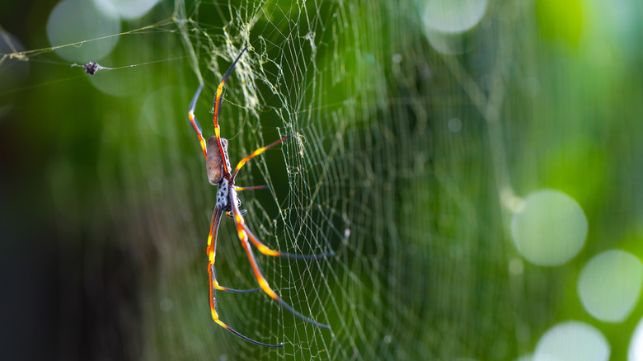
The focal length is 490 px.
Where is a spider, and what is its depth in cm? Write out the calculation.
Location: (232, 212)
Endpoints: (200, 86), (265, 345)
Size in pixels = √((265 - 200)² + (345 - 86)²) = 267 px
Actual size ≈ 10.5 cm
Distance = focal length × actual size / size in pixels = 490 × 10.5 / 267 = 19.3 cm
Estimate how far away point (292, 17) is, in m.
0.202
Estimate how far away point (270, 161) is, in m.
0.285
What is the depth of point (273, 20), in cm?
20.7
